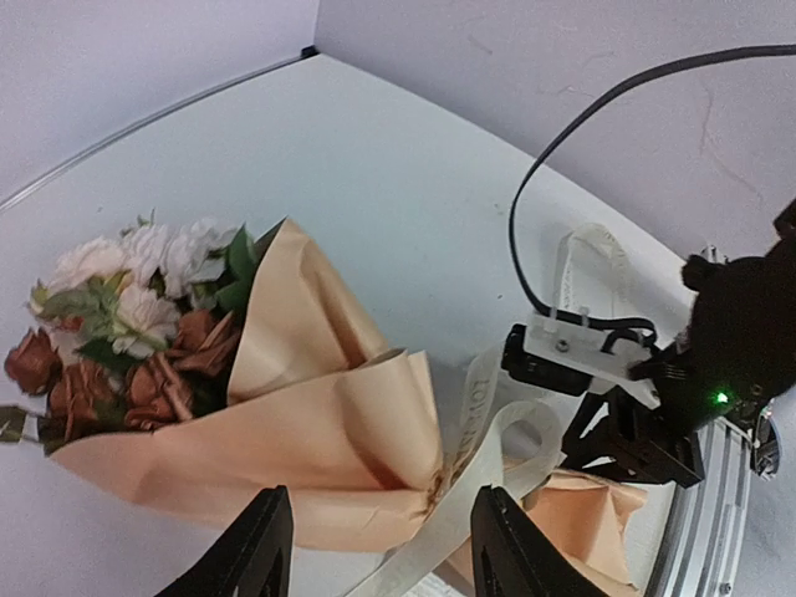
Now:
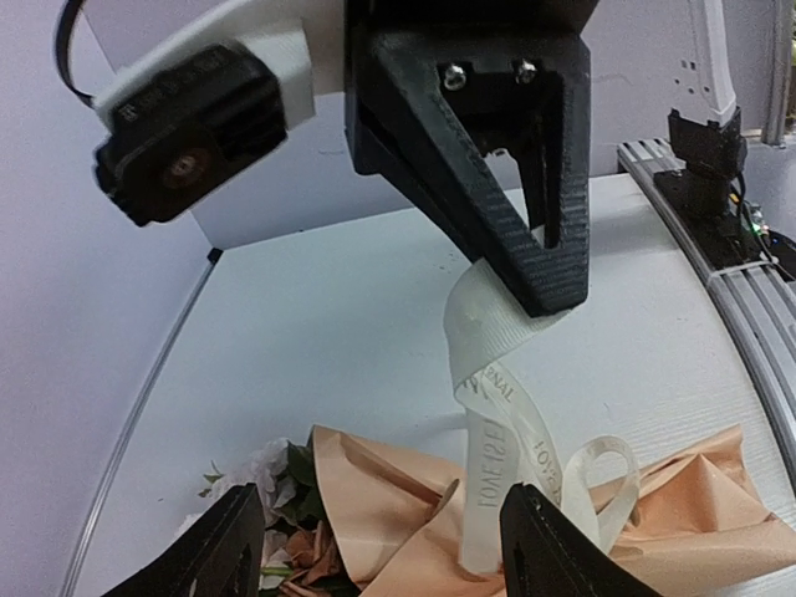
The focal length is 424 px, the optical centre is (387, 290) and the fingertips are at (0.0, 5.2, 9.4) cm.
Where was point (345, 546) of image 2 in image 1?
[244, 351]
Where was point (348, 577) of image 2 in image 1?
[227, 383]
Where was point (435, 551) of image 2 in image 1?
[335, 409]
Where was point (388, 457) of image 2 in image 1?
[339, 296]
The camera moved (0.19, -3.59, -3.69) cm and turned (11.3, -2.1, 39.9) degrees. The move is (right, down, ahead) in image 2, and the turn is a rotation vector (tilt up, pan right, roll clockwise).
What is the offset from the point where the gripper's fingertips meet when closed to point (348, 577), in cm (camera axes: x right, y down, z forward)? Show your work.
In image 1: (227, 383)
Lens distortion: too large to triangulate
Depth ≈ 23.1 cm
Right of the camera ≈ -2.5 cm
Down from the camera ≈ 18.6 cm
Offset = (right, down, depth) − fingertips = (-2.5, 18.6, 23.1) − (0.0, 5.2, 9.4) = (-2.5, 13.4, 13.7) cm
Would closing now pinch that exact spot? no
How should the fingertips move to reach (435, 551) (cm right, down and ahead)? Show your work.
In image 1: (335, 409)
Lens distortion: too large to triangulate
Depth ≈ 20.6 cm
Right of the camera ≈ 2.7 cm
Down from the camera ≈ 14.6 cm
Offset = (right, down, depth) − fingertips = (2.7, 14.6, 20.6) − (0.0, 5.2, 9.4) = (2.7, 9.4, 11.2) cm
Would closing now pinch that exact spot? no
